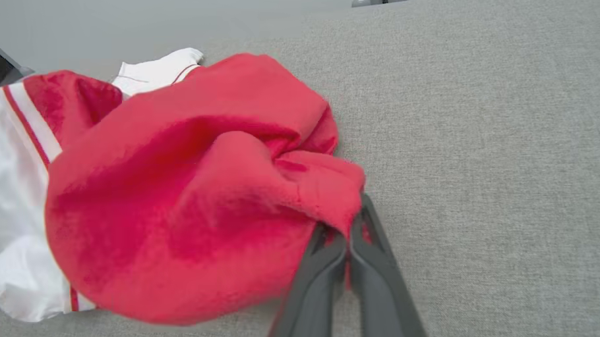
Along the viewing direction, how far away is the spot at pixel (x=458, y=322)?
6.1 inches.
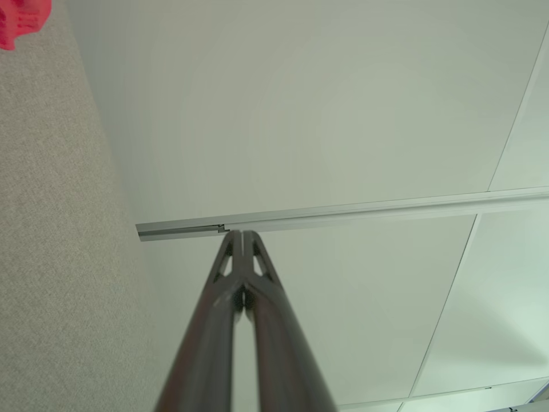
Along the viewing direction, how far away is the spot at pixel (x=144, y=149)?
25.2 inches.
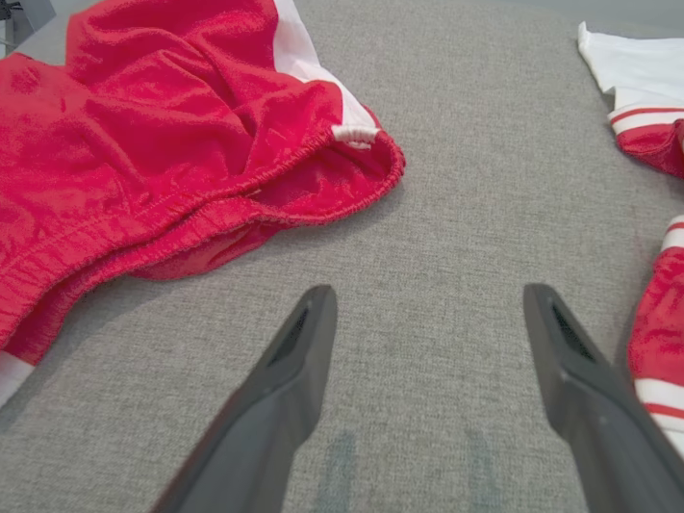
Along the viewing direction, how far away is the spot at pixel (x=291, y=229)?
8.5 inches.
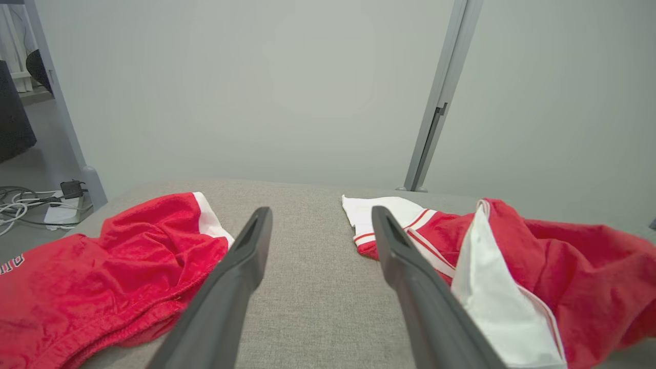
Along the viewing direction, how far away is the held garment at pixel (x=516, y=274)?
8.7 inches.
